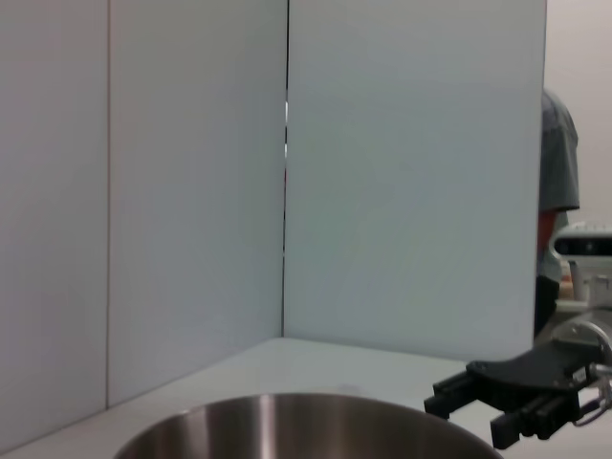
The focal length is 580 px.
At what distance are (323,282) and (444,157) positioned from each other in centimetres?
28.9

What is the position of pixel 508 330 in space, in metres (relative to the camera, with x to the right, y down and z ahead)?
(0.305, 0.144, 0.859)

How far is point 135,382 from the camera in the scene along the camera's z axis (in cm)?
69.1

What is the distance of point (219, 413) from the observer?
41.1 centimetres

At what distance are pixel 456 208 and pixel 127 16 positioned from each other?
53.0 centimetres

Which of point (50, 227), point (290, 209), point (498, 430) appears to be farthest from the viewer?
point (290, 209)

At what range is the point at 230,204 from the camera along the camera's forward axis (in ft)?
2.85

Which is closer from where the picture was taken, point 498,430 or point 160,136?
point 498,430

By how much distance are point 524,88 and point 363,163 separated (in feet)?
0.86

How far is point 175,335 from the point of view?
2.481 feet

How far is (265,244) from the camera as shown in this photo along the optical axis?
967 millimetres

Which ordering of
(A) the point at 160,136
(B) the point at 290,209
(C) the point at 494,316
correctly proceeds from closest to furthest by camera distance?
(A) the point at 160,136 < (C) the point at 494,316 < (B) the point at 290,209

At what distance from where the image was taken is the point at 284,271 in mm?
1033

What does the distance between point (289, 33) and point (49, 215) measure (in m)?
0.60

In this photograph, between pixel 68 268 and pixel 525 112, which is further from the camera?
pixel 525 112

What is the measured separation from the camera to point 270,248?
0.98 m

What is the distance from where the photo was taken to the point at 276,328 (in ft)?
3.32

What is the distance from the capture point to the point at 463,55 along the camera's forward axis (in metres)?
0.88

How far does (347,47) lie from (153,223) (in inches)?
18.27

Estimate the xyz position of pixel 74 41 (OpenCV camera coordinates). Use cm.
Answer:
(-22.8, -19.3, 59.5)

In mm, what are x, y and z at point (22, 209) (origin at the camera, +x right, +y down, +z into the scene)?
(-257, -21, 546)

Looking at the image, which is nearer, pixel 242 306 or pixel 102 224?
pixel 102 224

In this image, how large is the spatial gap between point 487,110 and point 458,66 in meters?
0.08
